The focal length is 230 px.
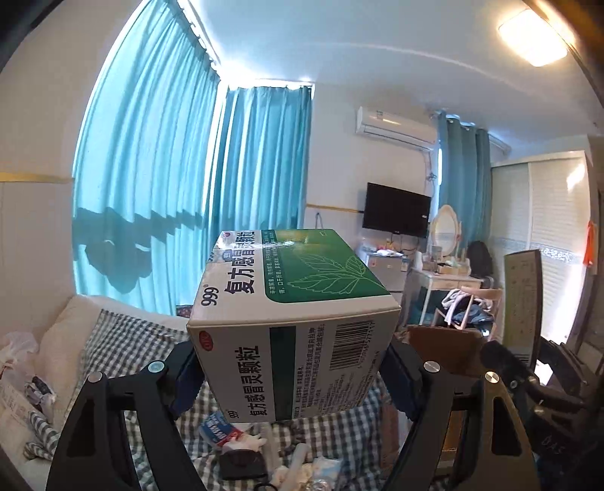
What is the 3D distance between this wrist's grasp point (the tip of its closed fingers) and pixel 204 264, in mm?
2204

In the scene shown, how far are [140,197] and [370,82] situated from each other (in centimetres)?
221.5

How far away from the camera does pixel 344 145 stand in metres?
2.011

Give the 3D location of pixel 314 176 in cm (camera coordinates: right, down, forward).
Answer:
(20.6, -76.9, 207.0)

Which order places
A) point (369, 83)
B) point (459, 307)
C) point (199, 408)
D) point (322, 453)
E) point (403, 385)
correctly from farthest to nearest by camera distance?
point (369, 83), point (459, 307), point (199, 408), point (322, 453), point (403, 385)

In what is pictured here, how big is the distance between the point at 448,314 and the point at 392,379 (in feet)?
6.367

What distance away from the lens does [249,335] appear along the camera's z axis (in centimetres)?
7.6

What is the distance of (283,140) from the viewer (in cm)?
205.2

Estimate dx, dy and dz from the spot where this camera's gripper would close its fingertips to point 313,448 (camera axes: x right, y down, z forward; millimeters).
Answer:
(37, 296, 177)

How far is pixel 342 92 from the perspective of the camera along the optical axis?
6.261 feet

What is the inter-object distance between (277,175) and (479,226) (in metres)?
2.372

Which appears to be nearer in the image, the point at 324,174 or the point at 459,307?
the point at 459,307

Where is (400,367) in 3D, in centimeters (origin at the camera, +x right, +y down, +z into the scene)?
(4.5, 4.5, 8.2)

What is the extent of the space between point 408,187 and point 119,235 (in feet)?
7.826

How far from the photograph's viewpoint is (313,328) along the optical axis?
0.255ft

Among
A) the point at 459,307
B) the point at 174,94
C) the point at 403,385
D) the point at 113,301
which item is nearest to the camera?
the point at 403,385

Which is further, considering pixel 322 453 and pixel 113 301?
pixel 113 301

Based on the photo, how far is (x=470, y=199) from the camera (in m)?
2.007

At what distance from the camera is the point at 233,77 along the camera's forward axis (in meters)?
1.826

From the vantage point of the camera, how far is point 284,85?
76.37 inches

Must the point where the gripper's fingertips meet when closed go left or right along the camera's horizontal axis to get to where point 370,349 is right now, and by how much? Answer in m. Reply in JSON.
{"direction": "right", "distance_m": 0.033}

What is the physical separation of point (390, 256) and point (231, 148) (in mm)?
1782

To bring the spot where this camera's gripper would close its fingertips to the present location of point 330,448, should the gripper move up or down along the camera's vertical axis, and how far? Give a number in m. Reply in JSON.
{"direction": "down", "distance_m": 0.298}

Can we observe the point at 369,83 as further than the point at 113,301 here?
Yes

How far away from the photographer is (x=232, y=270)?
0.103 m

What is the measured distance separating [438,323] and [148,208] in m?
2.354

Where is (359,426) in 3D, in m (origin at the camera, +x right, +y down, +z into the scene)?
(0.125, 0.309, 0.337)
